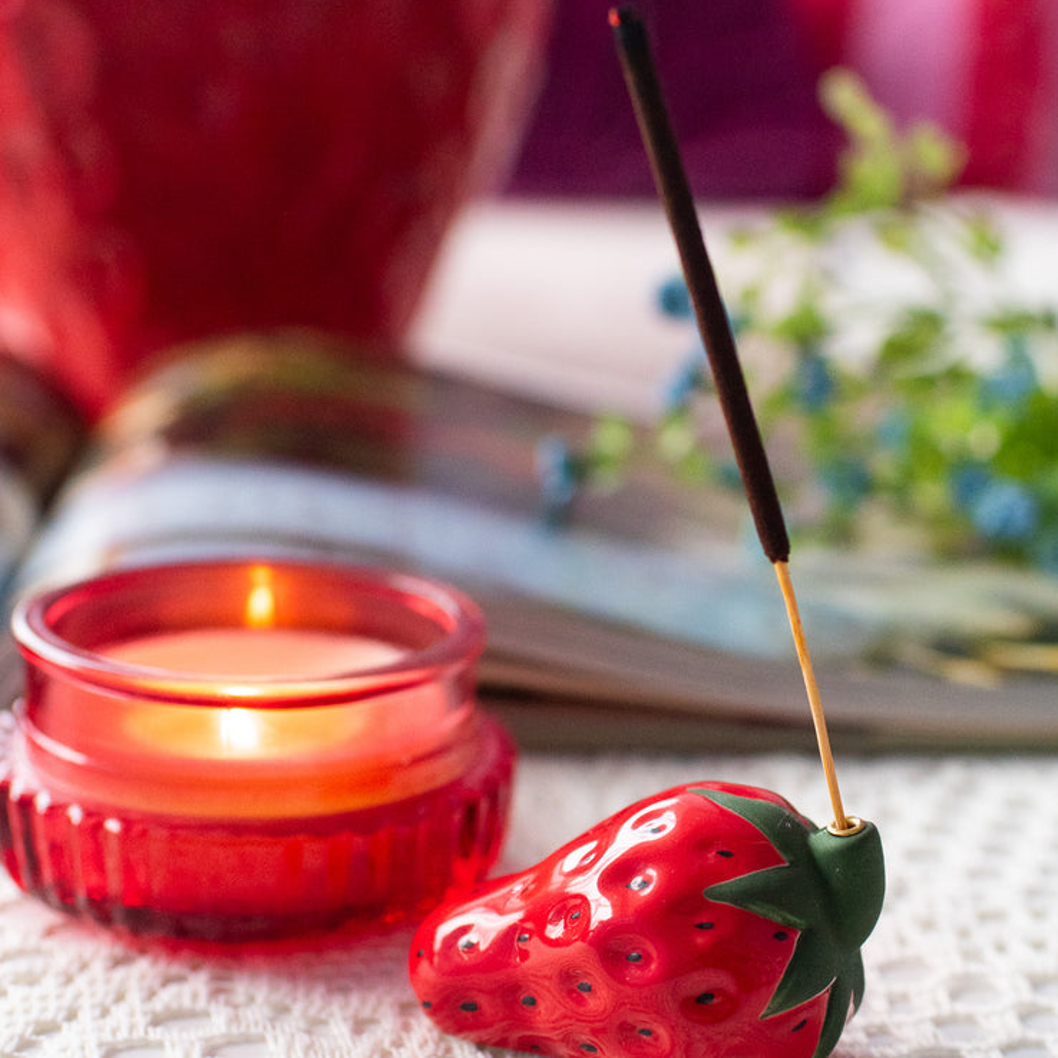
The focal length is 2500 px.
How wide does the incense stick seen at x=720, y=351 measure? 0.4 centimeters
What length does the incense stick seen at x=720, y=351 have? 12.7 centimeters
